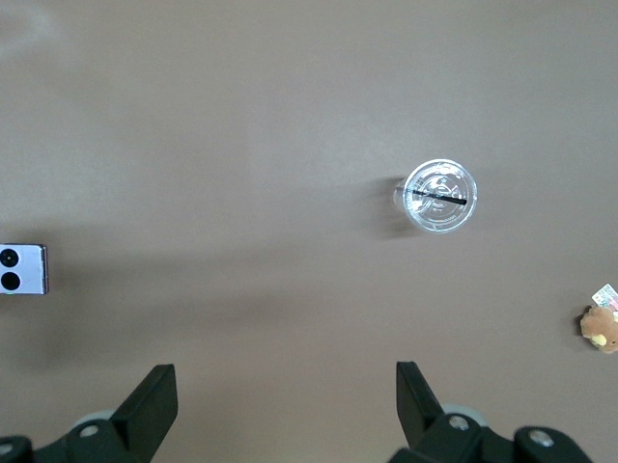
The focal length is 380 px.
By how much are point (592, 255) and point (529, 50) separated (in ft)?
1.188

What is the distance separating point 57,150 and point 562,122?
33.23 inches

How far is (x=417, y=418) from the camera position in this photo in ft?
0.392

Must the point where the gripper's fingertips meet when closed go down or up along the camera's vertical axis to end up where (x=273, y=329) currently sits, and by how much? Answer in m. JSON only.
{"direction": "down", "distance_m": 0.108}

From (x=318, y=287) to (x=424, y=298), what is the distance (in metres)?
0.185

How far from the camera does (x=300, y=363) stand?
2.158ft

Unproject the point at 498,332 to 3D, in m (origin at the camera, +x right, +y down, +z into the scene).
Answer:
(0.330, 0.175, 0.653)

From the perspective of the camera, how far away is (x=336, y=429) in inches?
26.40

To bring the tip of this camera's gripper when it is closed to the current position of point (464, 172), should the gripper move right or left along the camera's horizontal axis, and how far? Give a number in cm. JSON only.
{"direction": "right", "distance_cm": 21.1}

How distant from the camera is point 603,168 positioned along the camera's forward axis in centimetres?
62.4

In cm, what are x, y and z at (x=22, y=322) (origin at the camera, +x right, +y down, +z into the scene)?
(-50.5, 15.7, 64.7)

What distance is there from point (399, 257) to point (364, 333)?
0.481 feet

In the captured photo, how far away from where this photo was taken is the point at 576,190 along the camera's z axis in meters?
0.628

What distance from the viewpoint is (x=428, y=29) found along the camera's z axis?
60.1 centimetres

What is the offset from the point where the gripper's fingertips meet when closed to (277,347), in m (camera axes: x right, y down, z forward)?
(-0.048, 0.142, 0.491)

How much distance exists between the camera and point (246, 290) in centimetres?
64.4

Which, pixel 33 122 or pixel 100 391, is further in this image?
pixel 100 391

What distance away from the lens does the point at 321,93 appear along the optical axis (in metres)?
0.612

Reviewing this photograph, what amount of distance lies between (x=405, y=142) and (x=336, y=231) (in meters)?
0.186

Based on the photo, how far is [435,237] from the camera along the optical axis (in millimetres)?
636

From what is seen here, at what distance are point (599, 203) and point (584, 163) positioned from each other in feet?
0.239

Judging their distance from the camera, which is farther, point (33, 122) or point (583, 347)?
point (583, 347)

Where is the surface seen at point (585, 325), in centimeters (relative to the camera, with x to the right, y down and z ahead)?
(46.9, 15.8, 63.2)

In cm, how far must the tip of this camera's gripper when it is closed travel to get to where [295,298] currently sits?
48.5
